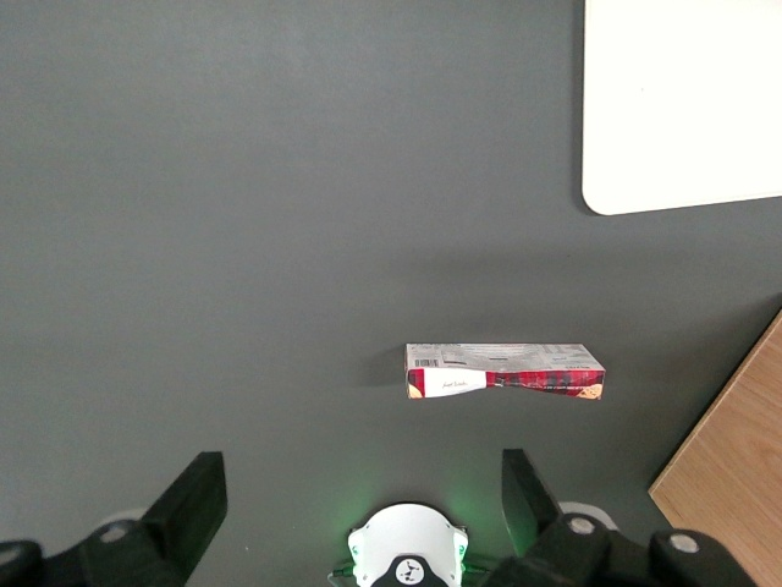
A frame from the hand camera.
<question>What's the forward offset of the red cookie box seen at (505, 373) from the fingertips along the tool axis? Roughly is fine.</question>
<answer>approximately 39cm</answer>
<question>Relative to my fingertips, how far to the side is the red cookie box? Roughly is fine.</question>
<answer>15cm to the right</answer>
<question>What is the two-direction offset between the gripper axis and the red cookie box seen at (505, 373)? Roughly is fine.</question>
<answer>15cm to the right, 10cm down</answer>
